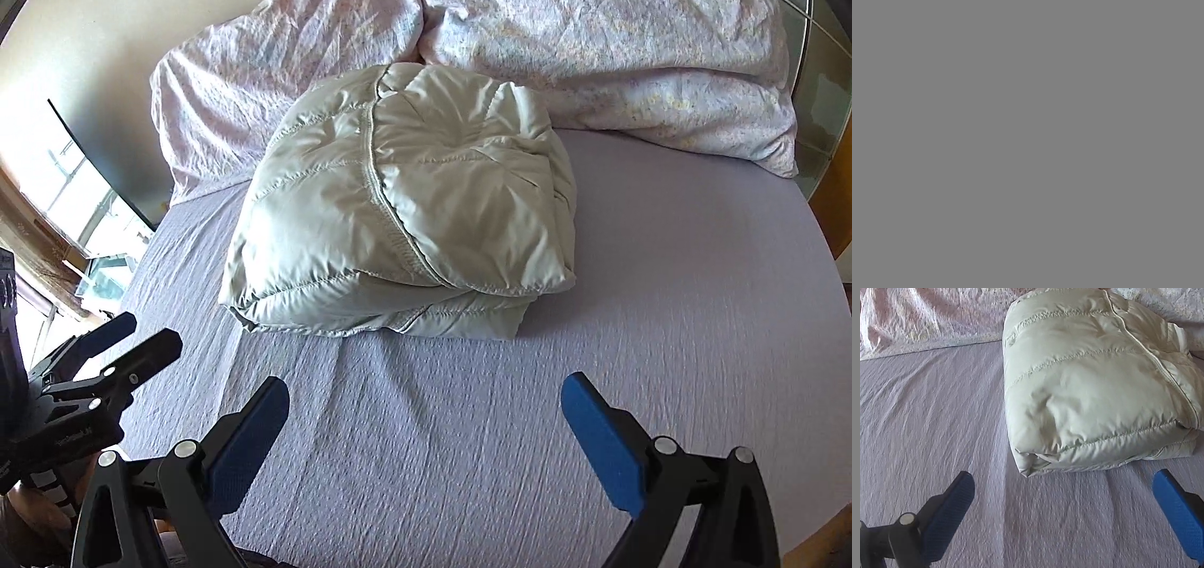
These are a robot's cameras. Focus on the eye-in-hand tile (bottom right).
Which one is farther, camera-wise: the lavender bed sheet near (909,437) or point (1093,356)? Answer in JSON.
Answer: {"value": "lavender bed sheet near (909,437)"}
Please report the distance between the lens and point (1107,544). Measure in centimetres. Answer in JSON.
Answer: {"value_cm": 19.9}
Is point (1193,548) less than 14 cm from the camera? Answer in JSON.
Answer: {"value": true}
What's the camera's distance to point (1033,404) in centimetres? Answer in JSON.
Answer: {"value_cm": 17.7}
